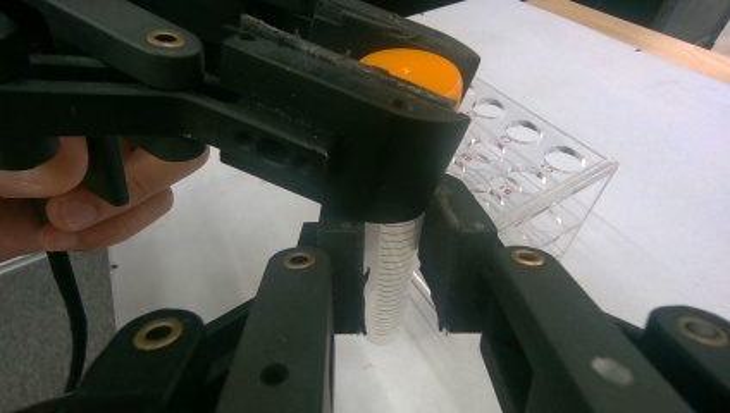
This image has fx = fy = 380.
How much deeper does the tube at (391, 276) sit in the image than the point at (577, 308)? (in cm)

4 centimetres.

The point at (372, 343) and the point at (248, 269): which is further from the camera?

The point at (248, 269).

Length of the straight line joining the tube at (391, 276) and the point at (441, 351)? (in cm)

10 centimetres.

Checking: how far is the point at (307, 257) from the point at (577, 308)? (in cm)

5 centimetres.

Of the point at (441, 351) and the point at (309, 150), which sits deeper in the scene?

The point at (441, 351).

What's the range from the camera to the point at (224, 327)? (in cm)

7 centimetres.

